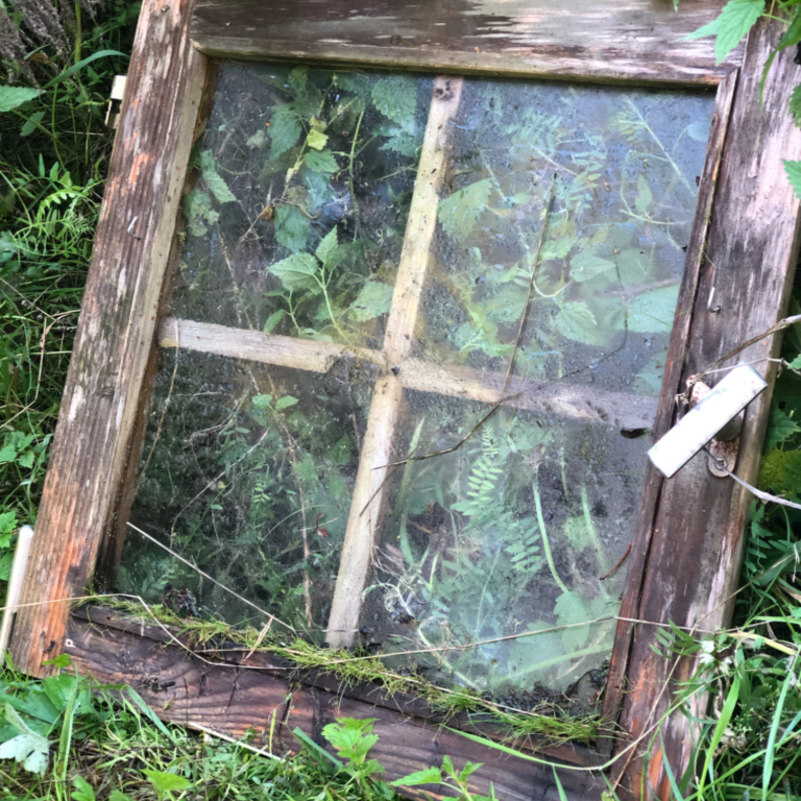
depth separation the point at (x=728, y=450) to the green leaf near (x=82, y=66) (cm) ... 31
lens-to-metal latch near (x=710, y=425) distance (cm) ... 89
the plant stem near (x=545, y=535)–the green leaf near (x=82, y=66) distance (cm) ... 74
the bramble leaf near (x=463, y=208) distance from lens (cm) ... 106
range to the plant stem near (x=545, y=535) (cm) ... 102
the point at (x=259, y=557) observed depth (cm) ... 110
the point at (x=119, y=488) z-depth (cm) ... 114
